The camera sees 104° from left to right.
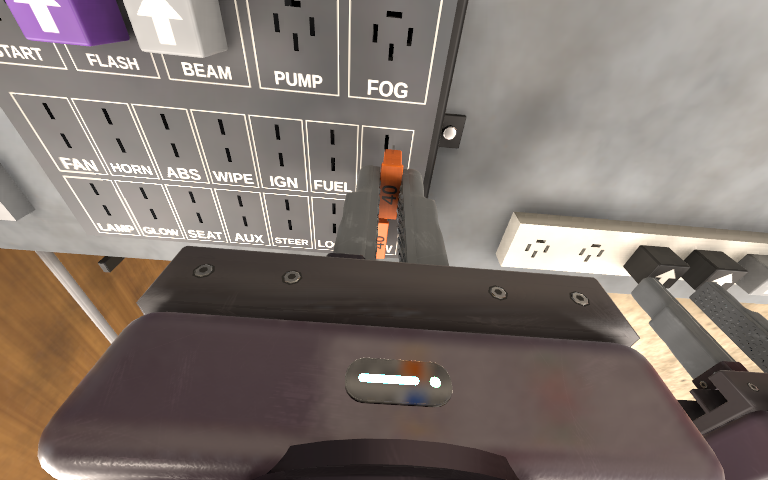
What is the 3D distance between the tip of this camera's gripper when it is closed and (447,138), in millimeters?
84

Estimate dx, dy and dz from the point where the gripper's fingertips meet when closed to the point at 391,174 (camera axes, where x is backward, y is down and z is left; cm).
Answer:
(1.8, -0.1, -0.1)

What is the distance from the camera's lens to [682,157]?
0.23m

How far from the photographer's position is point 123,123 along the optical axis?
6.81 inches

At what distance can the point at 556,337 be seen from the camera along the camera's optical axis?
0.221 ft

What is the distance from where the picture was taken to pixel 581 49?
0.19m

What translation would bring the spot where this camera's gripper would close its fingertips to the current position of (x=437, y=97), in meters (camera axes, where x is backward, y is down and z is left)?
(0.000, -0.047, -0.026)

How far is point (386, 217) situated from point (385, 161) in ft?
0.10

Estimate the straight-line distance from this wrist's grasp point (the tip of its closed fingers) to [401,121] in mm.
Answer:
39

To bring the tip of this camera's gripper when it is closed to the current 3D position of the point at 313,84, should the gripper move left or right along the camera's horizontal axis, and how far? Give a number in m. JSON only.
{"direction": "left", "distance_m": 0.040}

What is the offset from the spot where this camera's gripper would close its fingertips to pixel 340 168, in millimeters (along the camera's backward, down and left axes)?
(-27, -15, 30)

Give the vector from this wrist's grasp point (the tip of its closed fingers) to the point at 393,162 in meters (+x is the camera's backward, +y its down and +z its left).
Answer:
(0.017, -0.007, -0.002)

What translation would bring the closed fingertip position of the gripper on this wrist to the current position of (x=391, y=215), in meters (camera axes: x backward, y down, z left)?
(0.004, 0.017, -0.001)

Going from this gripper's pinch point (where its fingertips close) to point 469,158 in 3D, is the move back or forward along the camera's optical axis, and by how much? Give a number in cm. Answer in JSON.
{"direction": "forward", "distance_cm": 7.4}

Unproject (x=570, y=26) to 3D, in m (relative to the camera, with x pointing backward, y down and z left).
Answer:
(-0.182, -0.130, -0.113)

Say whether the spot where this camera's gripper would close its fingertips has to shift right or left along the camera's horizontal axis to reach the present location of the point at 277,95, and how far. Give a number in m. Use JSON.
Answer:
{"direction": "left", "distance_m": 0.060}

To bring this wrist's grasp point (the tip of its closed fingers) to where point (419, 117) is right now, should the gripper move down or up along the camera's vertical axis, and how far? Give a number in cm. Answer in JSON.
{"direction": "up", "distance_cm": 3.9}

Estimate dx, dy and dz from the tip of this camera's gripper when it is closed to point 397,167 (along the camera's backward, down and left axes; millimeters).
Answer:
(21, -4, -4)
